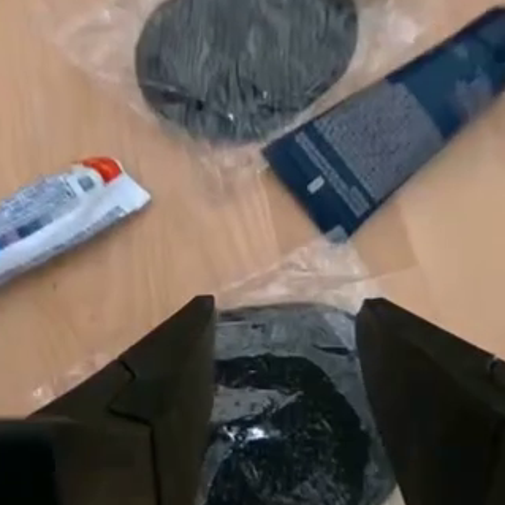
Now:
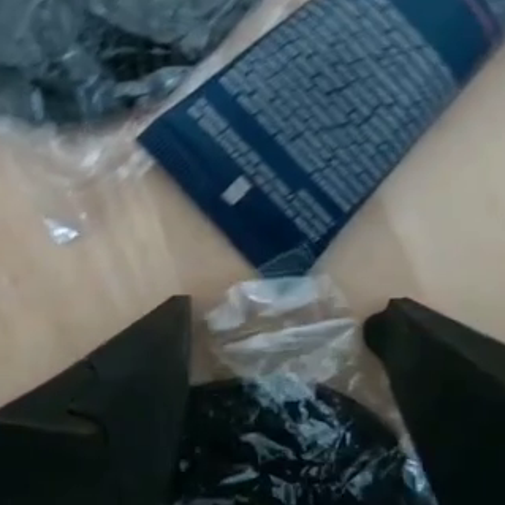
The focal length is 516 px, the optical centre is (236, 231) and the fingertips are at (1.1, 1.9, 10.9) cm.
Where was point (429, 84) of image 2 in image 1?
[428, 137]
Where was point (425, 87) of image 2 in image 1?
[425, 139]
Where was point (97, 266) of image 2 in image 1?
[228, 222]
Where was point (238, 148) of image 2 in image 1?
[320, 160]
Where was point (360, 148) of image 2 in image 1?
[387, 167]
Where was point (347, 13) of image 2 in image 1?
[386, 95]
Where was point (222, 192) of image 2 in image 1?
[307, 184]
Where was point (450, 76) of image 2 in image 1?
[440, 135]
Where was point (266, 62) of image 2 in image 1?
[341, 116]
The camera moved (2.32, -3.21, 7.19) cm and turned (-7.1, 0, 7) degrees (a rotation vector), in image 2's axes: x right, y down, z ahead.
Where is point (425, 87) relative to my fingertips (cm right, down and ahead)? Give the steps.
In image 1: (425, 139)
Lens distortion: small
Corrected for the turn = (425, 139) rotated by (7.1, 0, -7) degrees = (414, 48)
Parallax in y = 48 - 87 = -39 px
Pixels from centre = 48 - 231 = -183 px
Depth = (focal length * move down - pixels from centre * move ahead) / parallax = (516 * (-3.21) - (-183) * 7.19) / (-39) = (-1656.36 - (-1315.77)) / (-39) = -340.59 / (-39) = 8.7 cm
Right of the camera = (x - centre x) * depth / focal length = (425 - 236) * 8.7 / 516 = 3.2 cm
Down from the camera = (y - centre y) * depth / focal length = (87 - 231) * 8.7 / 516 = -2.4 cm
Offset = (right, down, depth) - fingertips = (3.2, -2.4, 8.7) - (1.1, 1.9, 10.9) = (2.1, -4.3, -2.2) cm
Between the fingers? no
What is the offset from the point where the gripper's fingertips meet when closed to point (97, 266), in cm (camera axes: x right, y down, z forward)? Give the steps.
In image 1: (228, 222)
Lens distortion: small
Corrected for the turn = (228, 222) rotated by (7.1, 0, -7) degrees = (223, 159)
Parallax in x = 223 - 97 = 126 px
Pixels from centre = 223 - 236 = -13 px
Depth = (focal length * move right - pixels from centre * move ahead) / parallax = (516 * 2.32 - (-13) * 7.19) / 126 = (1197.12 - (-93.47)) / 126 = 1290.59 / 126 = 10.2 cm
Right of the camera = (x - centre x) * depth / focal length = (97 - 236) * 10.2 / 516 = -2.7 cm
Down from the camera = (y - centre y) * depth / focal length = (266 - 231) * 10.2 / 516 = 0.7 cm
Offset = (right, down, depth) - fingertips = (-2.7, 0.7, 10.2) - (1.1, 1.9, 10.9) = (-3.8, -1.2, -0.7) cm
Between the fingers? maybe
